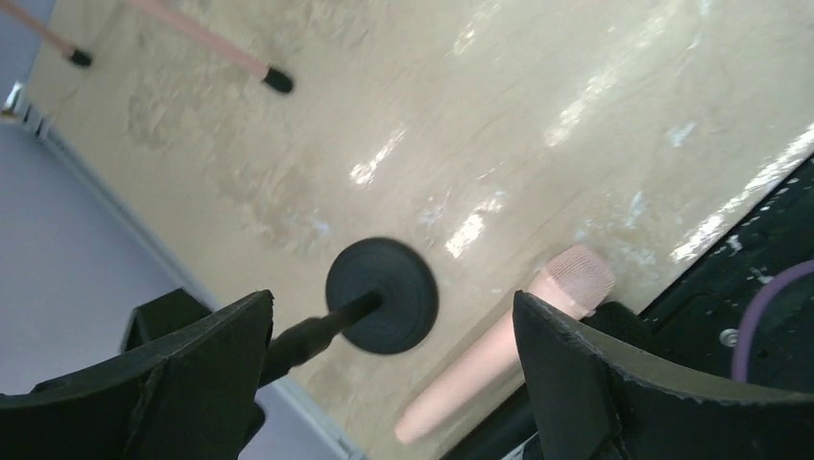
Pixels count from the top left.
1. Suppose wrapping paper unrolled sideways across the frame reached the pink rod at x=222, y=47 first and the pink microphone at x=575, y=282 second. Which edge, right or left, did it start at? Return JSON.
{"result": "left"}
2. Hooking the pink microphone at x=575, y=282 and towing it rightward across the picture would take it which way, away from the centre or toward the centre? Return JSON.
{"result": "away from the centre"}
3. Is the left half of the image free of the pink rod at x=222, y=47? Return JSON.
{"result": "no"}
